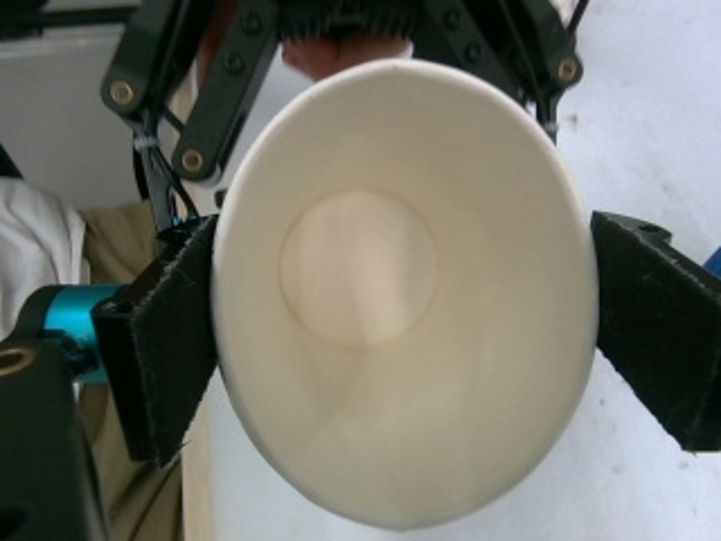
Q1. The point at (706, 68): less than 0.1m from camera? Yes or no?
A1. No

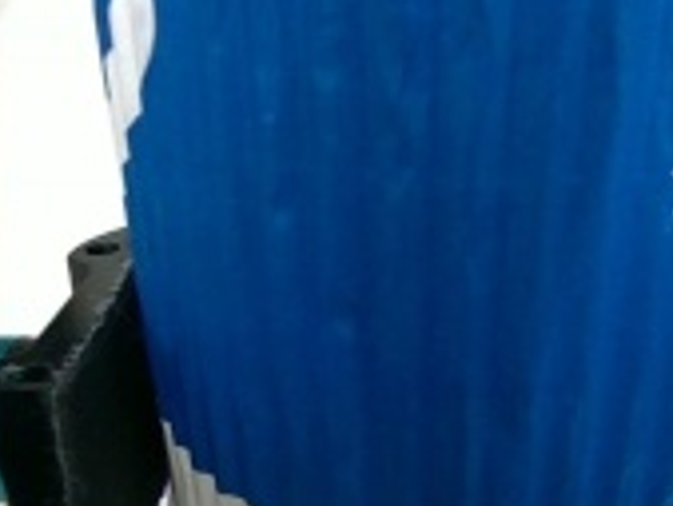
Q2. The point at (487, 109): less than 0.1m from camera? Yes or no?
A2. Yes

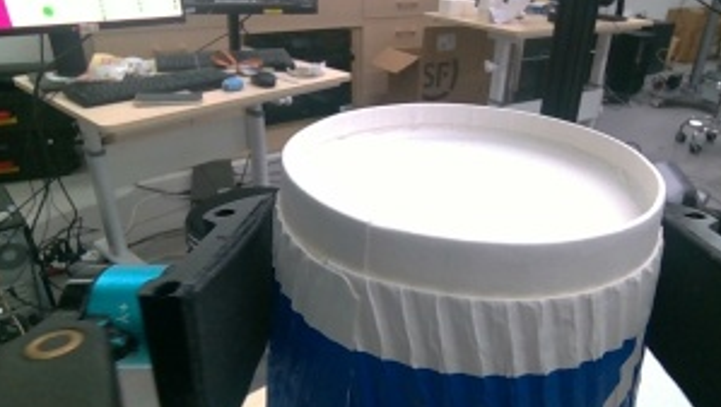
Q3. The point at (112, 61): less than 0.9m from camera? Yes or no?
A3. No

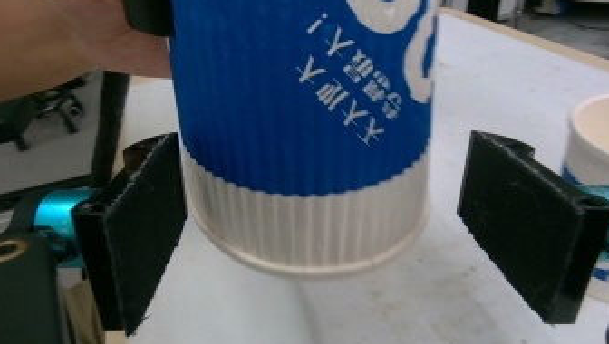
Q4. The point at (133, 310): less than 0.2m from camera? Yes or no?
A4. Yes

